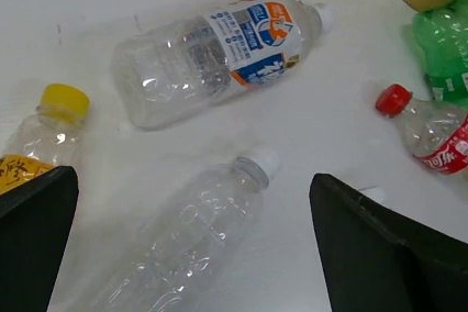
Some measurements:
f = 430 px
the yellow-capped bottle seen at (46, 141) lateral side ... Left
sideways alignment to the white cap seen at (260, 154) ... 0.046 meters to the right
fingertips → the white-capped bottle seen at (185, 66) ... 0.163 meters
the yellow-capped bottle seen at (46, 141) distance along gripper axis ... 0.093 meters
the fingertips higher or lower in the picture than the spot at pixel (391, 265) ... Higher
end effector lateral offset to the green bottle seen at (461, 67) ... 0.255 meters to the right
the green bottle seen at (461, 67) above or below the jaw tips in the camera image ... Above
